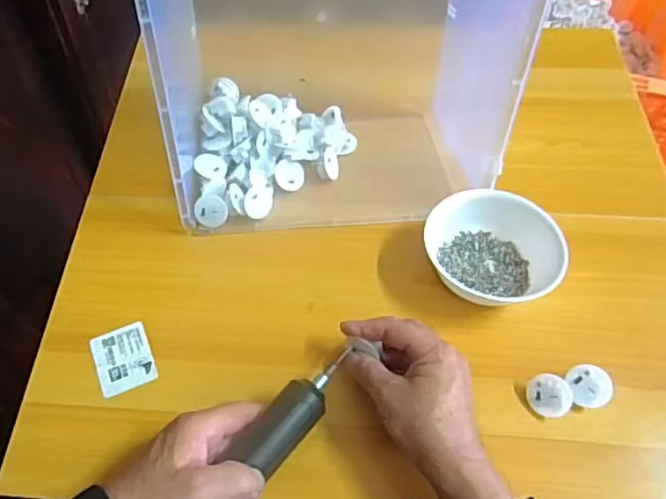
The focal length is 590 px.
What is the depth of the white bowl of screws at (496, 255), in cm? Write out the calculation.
Opposite edges: (424, 249), (569, 249)
Physical size ≈ 13.5 cm
Size in pixels = 569 - 424 = 145 px
Distance = focal length · physical size / size in pixels = 590 · 13.5 / 145 = 54.9 cm
